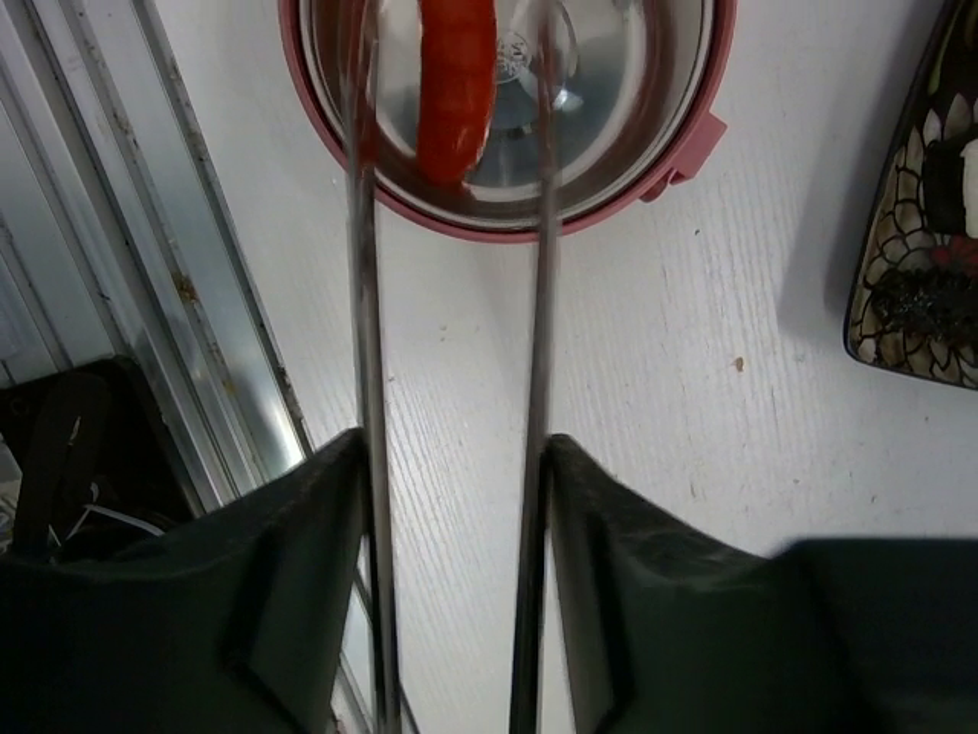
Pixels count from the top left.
> In the camera view, which side of the sushi roll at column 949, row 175, left or right, faces toward the gripper?
left
> Suppose I mirror this picture across its horizontal axis. Would the sushi roll then appear on the left or right?
right
